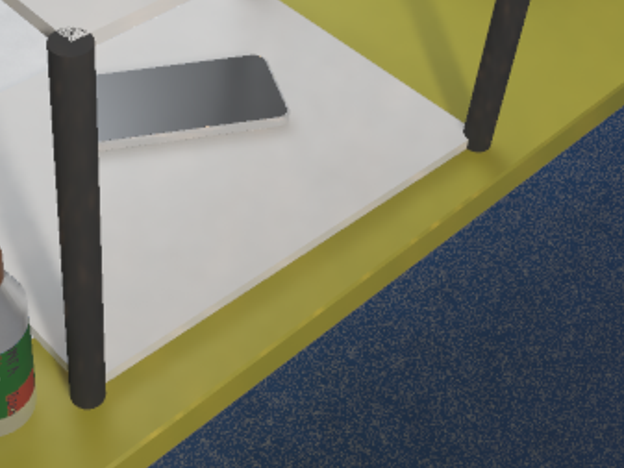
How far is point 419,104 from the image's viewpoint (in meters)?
0.843

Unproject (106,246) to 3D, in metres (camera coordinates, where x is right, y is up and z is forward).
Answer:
(-0.124, -0.008, 0.723)

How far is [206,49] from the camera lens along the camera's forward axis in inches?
34.00

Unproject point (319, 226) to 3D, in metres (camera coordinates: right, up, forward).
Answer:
(0.004, 0.005, 0.753)

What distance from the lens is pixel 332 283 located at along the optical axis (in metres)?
0.735

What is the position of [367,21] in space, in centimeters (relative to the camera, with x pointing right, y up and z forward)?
(4.2, 16.2, 92.0)

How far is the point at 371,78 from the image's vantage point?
2.813 feet

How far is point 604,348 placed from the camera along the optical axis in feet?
5.221

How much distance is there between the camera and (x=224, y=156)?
2.585 ft

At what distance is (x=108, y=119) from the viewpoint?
0.789 m

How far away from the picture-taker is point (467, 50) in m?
0.906

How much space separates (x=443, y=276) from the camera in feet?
5.403
